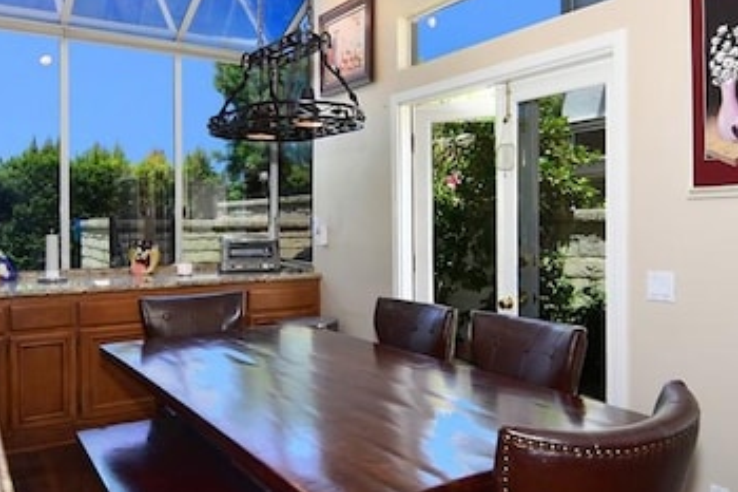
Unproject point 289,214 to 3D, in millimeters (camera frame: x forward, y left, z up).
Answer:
(5300, 638, 263)

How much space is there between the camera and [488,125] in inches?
135

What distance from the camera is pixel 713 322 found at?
2.37 m

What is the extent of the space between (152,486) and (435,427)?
3.16ft

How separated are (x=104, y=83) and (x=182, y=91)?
1.87 feet

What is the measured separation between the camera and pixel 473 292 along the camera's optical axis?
361 centimetres

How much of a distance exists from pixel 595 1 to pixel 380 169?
1770mm

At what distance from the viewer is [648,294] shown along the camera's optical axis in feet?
8.50

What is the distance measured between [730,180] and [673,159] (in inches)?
9.6

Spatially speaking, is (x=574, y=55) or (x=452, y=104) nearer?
(x=574, y=55)

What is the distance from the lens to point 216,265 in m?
5.20

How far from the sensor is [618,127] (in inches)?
105

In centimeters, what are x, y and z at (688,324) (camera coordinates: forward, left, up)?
(245, -121, -29)

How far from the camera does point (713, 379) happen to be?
7.78 ft

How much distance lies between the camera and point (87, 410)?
4.03 metres

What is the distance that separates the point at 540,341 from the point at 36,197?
3.71m

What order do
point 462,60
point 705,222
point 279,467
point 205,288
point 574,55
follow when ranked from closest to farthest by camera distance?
point 279,467 < point 705,222 < point 574,55 < point 462,60 < point 205,288

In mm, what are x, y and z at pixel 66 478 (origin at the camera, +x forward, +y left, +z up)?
(3450, 1565, -1197)

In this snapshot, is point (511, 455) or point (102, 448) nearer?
point (511, 455)

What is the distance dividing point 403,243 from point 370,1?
1617 mm

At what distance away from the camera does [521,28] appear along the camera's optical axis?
3.11m

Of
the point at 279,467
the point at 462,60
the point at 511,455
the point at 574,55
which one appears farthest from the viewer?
the point at 462,60

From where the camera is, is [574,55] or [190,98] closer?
[574,55]
